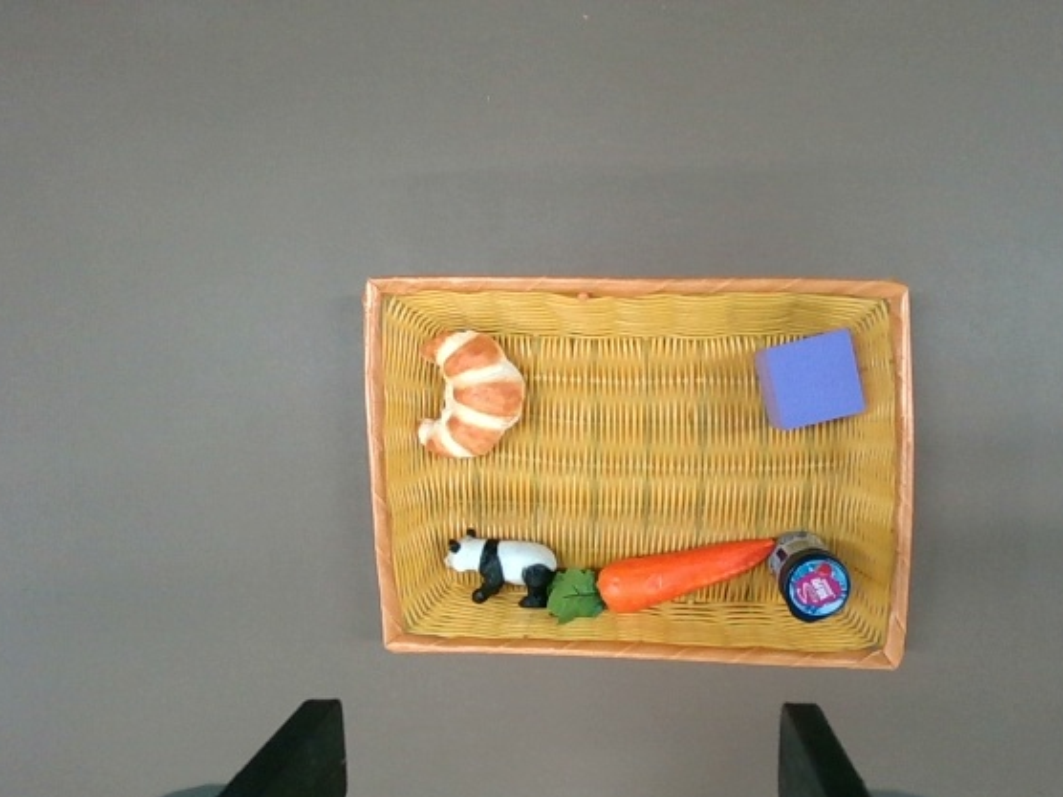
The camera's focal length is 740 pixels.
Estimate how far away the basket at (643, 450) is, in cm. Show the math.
True size ~ 39.9 cm
Edge pixels: (372, 470), (911, 474)
Apparent size = sqrt((911 - 372)**2 + (474 - 470)**2) = 539 px
Distance = focal length * true size / apparent size = 740 * 39.9 / 539 = 54.8 cm
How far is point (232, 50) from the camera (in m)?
0.595
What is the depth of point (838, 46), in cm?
56.6
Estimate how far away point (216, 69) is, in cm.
59.7
